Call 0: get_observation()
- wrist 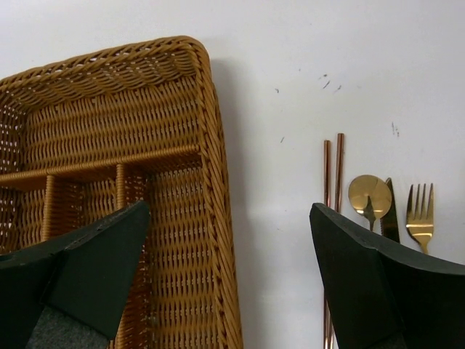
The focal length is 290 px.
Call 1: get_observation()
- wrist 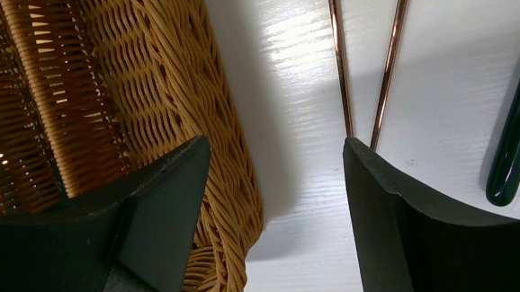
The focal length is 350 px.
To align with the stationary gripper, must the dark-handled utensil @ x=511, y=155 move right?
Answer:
No
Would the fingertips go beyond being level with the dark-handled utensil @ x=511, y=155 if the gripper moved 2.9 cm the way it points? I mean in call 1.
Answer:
Yes
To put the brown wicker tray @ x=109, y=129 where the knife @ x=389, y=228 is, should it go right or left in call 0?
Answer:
Right
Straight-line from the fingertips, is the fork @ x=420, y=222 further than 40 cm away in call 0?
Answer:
No
